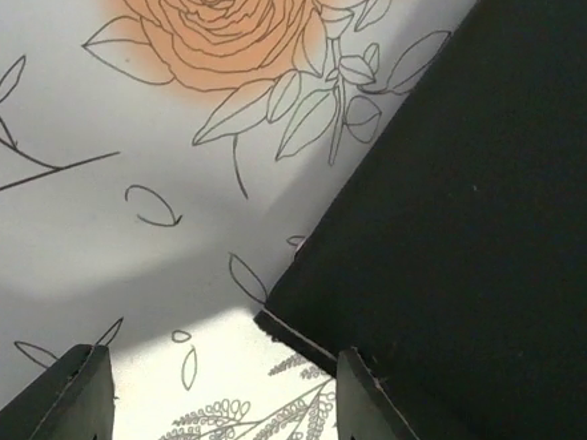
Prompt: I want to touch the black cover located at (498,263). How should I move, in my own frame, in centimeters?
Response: 4.6 cm to the right, 1.6 cm up, 1.0 cm forward

